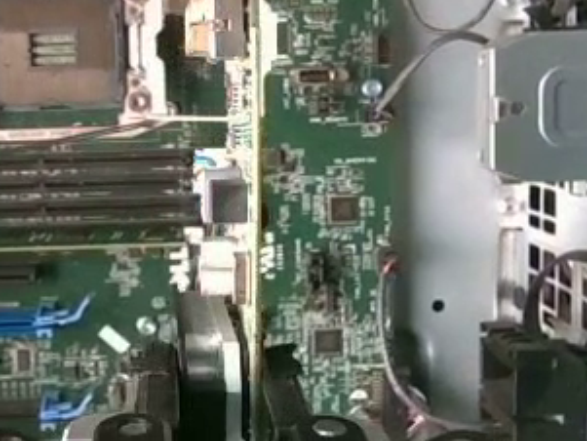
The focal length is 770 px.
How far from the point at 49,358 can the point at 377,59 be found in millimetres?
191

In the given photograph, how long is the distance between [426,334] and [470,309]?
2.4 centimetres

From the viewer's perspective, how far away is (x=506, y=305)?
1.243 feet

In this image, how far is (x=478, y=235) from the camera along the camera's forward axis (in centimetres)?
36.8

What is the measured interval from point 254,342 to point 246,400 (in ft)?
0.04

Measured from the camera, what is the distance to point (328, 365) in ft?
1.15

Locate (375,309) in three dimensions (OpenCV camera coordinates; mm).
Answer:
(34, 38, 351)

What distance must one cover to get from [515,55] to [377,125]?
3.47 inches

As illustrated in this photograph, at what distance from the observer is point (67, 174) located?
0.32m

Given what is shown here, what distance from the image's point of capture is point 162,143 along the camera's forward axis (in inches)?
12.66

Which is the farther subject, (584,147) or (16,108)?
(16,108)

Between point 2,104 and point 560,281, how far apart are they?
9.54 inches

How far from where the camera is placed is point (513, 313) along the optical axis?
1.243 ft

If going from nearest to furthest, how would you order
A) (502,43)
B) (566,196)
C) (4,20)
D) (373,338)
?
1. (502,43)
2. (4,20)
3. (566,196)
4. (373,338)

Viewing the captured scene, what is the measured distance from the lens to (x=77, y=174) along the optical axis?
1.038 ft

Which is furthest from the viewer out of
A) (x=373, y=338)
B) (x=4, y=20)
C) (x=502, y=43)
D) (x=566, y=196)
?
(x=373, y=338)

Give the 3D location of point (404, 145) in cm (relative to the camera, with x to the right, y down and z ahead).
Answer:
(4.9, -3.5, 35.7)

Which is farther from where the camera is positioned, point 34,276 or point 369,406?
point 369,406

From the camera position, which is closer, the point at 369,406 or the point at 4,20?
the point at 4,20

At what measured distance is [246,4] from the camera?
0.463 ft

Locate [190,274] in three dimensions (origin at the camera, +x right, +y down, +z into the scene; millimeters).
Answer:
(-45, 23, 334)

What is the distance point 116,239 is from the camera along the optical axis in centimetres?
32.0
